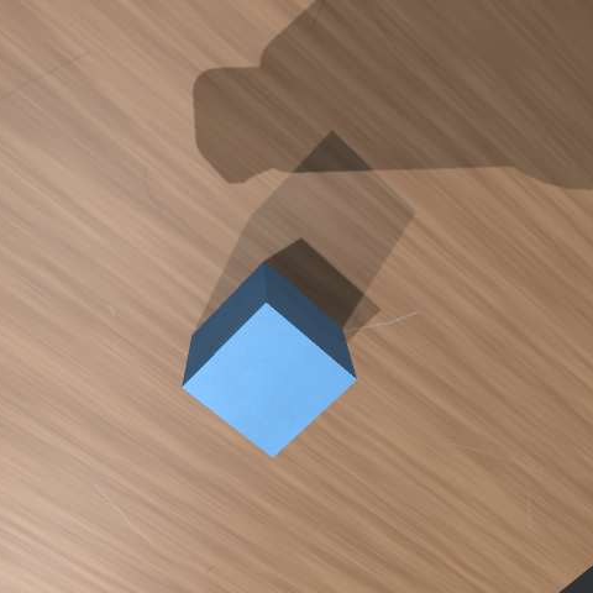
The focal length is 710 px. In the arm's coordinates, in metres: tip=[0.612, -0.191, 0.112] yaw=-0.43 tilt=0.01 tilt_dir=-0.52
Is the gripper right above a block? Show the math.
Block: at (268, 361)
Going straight down, the gripper lands at: (266, 304)
Gap right in the picture ≈ 0.000 m
Gap up in the picture ≈ -0.019 m
Picture right, in the arm's axes = (cos(yaw), sin(yaw)) = (cos(-0.43), sin(-0.43)) = (0.909, -0.417)
Picture up, in the arm's axes = (-sin(yaw), cos(yaw)) = (0.417, 0.909)
Move = gap right * picture right + gap up * picture up = 0.000 * (0.909, -0.417) + (-0.019) * (0.417, 0.909) = (-0.008, -0.017) m
Goal = tip + move = (0.612, -0.191) + (-0.008, -0.017) = (0.604, -0.208) m
Distance to move = sqrt((-0.008)^2 + (-0.017)^2) = 0.019 m
Lined up (within 0.02 m)? 0.019 < 0.02, so yes
